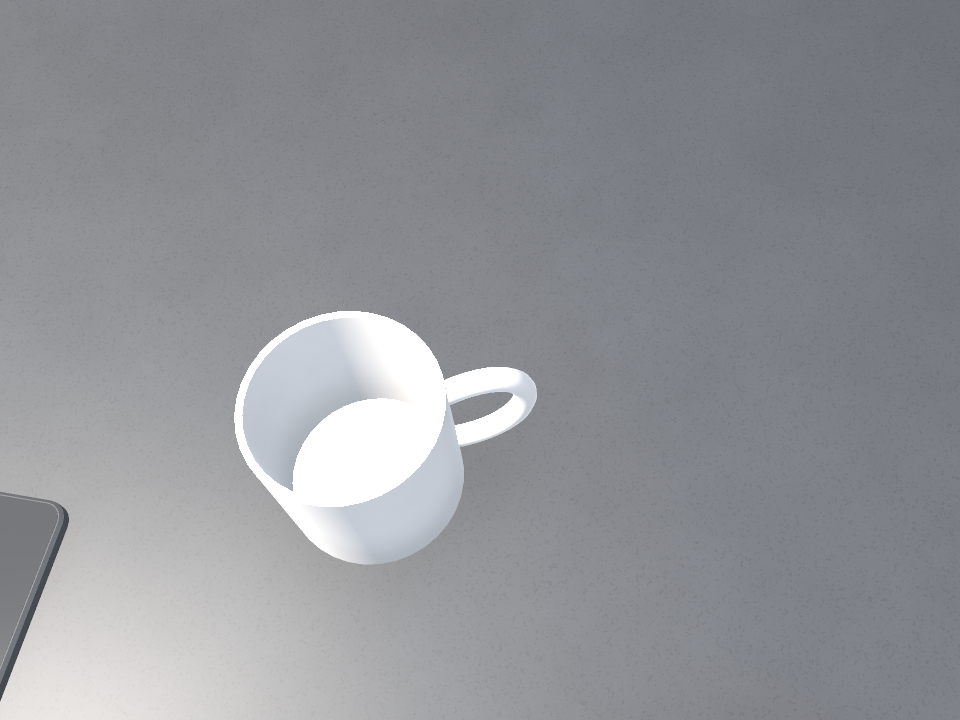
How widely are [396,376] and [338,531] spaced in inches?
3.11

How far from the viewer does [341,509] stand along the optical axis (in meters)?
0.34

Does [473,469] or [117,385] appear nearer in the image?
[473,469]

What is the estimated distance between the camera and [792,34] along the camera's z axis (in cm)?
53.1

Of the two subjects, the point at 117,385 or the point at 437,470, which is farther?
the point at 117,385

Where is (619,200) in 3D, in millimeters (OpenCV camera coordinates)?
(72, -83, 489)

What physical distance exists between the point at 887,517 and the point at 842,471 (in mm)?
26

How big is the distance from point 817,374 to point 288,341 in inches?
9.50

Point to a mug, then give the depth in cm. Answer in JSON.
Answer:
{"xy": [363, 431], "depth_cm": 43.6}

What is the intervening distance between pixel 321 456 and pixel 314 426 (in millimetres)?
15

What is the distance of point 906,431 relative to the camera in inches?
16.64

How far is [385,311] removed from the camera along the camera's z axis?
0.47 metres

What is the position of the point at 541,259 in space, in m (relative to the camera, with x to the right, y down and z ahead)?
(0.031, -0.051, 0.476)

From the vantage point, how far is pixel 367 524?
1.185 ft

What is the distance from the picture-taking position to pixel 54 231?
0.50 meters

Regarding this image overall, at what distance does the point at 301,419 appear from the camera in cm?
42.2

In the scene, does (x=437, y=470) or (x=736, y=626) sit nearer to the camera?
(x=437, y=470)

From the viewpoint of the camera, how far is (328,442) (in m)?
0.43
